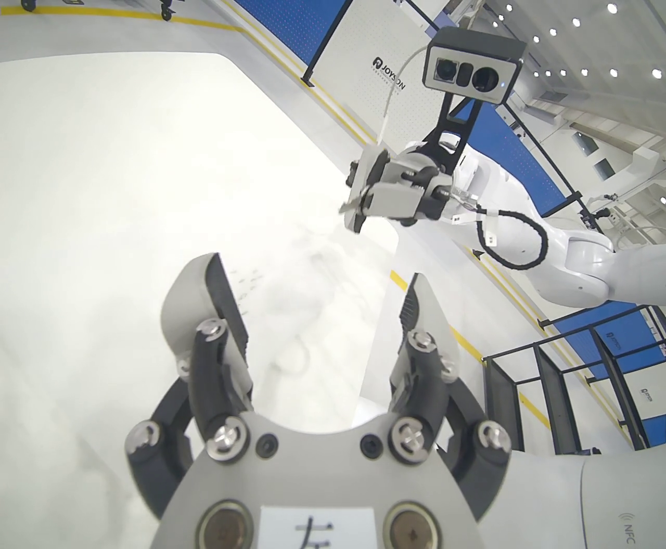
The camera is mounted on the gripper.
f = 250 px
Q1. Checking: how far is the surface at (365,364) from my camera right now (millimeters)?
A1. It's roughly 361mm from the lens.

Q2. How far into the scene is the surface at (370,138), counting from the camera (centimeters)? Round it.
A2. 267cm or so.

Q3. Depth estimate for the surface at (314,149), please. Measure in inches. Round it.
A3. About 22in.

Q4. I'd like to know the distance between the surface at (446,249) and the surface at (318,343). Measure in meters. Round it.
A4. About 2.73m apart.

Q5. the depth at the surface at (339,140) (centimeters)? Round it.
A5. That's 239cm.

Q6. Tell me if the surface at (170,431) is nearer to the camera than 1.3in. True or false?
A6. false

